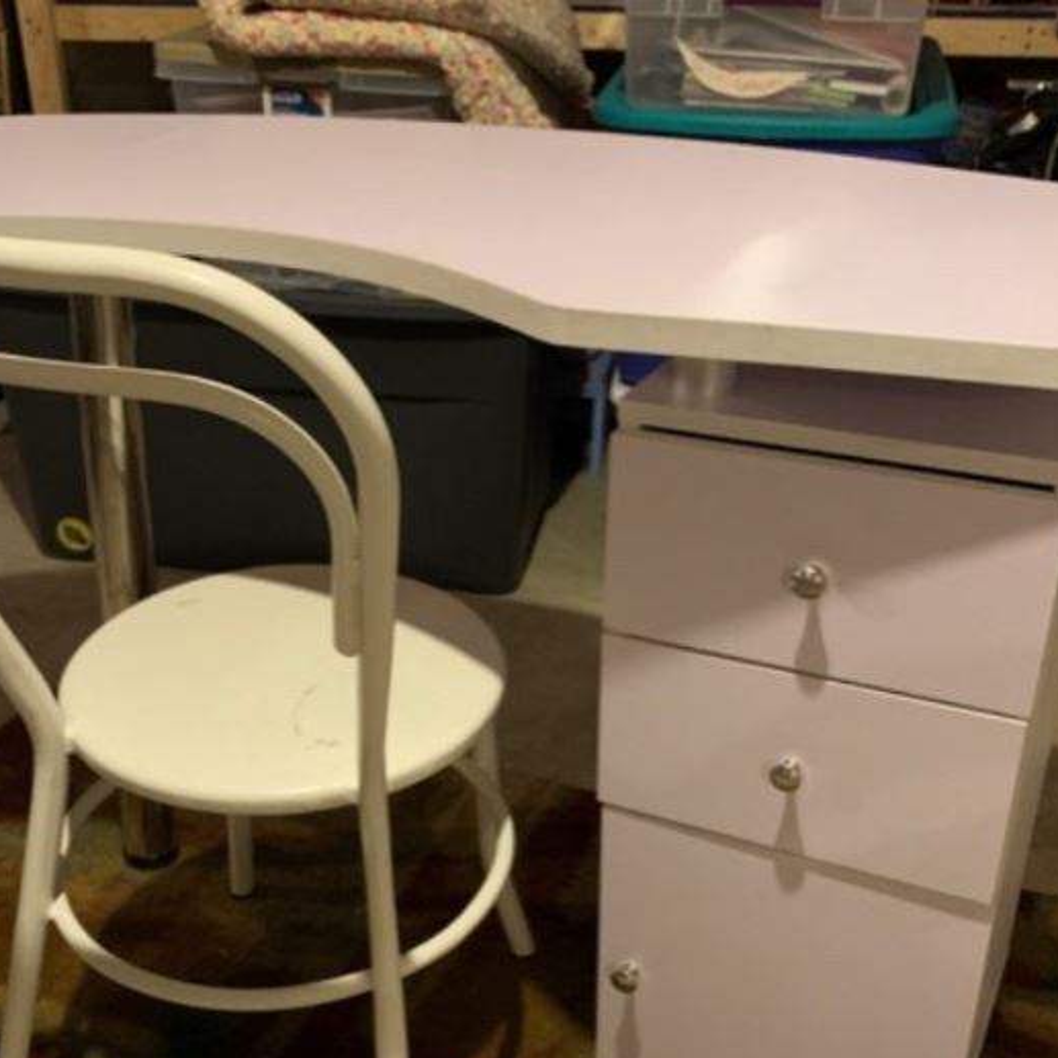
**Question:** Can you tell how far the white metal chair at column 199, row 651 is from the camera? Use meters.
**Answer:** It's roughly 2.001 m from the lens.

